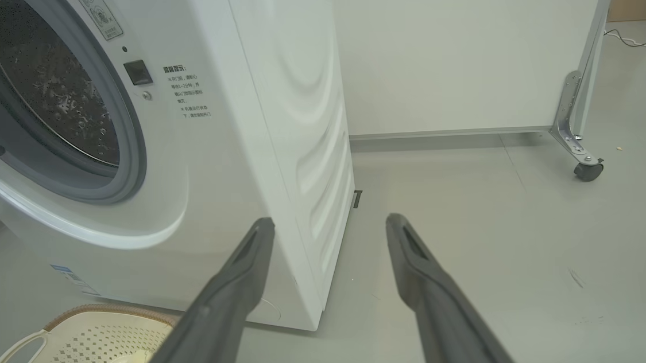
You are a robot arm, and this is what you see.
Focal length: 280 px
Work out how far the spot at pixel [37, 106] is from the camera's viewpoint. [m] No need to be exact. Around 0.45 metres.
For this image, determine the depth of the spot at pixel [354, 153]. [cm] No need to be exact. Approximately 100 centimetres.
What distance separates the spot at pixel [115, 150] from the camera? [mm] Approximately 461 millimetres.
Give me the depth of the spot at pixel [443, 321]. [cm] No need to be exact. 6 centimetres, roughly.
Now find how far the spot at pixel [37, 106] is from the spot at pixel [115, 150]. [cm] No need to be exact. Around 15 centimetres.
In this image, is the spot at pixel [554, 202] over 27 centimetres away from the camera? Yes
